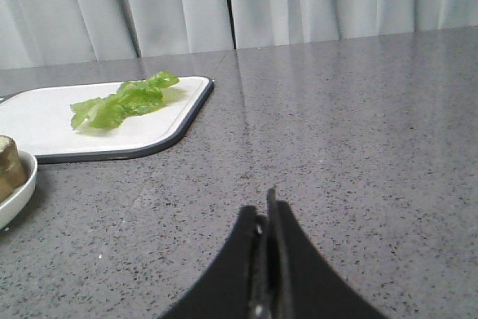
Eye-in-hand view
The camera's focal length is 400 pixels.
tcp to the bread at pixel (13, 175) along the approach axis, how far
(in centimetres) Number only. 20.9
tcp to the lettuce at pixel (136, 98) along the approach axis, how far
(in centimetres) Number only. 37.2
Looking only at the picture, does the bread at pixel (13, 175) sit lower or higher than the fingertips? higher
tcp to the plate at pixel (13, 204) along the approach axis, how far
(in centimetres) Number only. 16.1
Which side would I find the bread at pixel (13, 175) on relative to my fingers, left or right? left
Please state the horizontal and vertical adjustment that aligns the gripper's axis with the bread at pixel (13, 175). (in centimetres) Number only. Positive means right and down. -21.4, 9.1
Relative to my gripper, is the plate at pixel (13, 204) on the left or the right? left
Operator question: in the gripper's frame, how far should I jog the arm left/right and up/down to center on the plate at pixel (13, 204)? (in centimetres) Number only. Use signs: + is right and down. -18.5, 8.9
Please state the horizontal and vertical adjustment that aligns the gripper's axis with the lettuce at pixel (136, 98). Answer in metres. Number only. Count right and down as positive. -0.154, 0.071
